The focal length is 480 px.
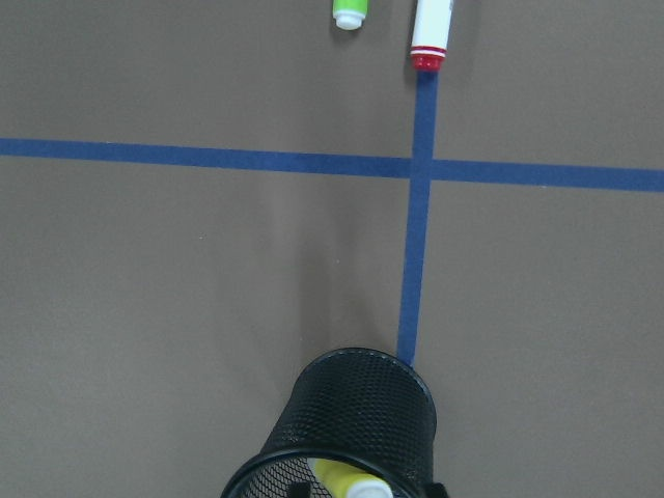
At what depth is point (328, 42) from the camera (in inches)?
9.22

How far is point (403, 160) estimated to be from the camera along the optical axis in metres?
0.239

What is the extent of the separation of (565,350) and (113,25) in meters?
0.289

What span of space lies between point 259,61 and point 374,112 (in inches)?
2.49

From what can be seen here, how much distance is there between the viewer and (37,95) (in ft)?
0.889

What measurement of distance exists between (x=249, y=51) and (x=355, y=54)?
54mm

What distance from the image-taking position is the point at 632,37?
0.209 metres

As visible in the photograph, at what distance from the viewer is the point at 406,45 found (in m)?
0.228

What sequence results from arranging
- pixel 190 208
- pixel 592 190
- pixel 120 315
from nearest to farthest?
pixel 592 190, pixel 190 208, pixel 120 315

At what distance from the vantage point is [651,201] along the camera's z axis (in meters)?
0.221

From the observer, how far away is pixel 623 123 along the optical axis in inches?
8.53

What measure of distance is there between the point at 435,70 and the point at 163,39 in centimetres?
14.1

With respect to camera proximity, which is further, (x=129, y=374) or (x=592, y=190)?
(x=129, y=374)

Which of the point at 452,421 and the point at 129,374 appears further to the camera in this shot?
the point at 129,374

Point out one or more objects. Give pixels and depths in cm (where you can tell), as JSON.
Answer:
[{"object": "black mesh cup", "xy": [363, 398]}, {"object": "yellow pen", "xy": [348, 480], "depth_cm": 18.9}]

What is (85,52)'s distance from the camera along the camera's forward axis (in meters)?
0.260

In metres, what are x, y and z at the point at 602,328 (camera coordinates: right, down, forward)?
(0.134, 0.038, 0.238)

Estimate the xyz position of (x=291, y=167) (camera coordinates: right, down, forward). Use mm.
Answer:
(-21, -44, 251)
